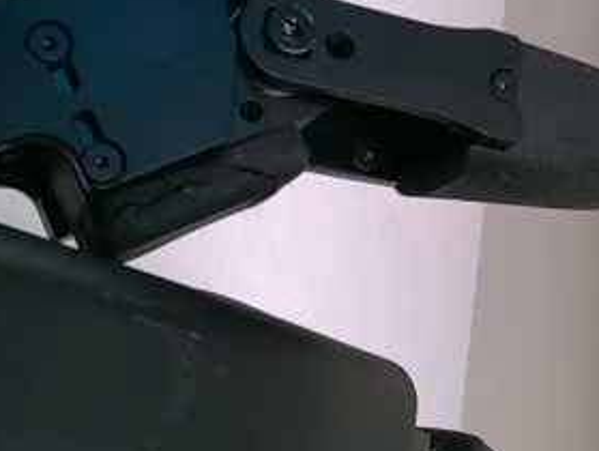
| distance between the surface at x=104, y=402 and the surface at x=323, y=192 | 0.372m |
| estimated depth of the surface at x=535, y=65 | 0.100m |
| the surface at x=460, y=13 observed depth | 0.669m |
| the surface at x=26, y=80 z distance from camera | 0.081m |
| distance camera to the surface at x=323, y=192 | 0.437m |
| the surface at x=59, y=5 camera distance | 0.083m |
